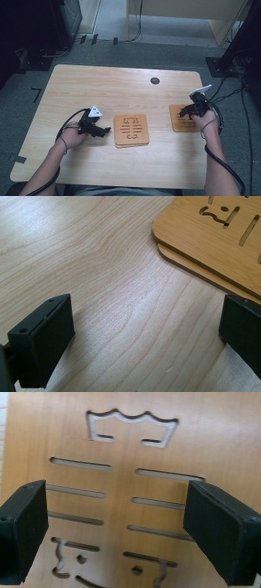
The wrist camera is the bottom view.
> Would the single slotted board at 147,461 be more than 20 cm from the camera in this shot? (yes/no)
no
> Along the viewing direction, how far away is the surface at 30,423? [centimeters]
11.7 cm
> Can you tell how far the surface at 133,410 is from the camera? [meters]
0.114 m
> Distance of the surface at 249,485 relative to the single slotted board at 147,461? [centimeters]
5.1 cm
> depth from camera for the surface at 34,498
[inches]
3.1 in
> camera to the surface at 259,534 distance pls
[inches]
2.7 in
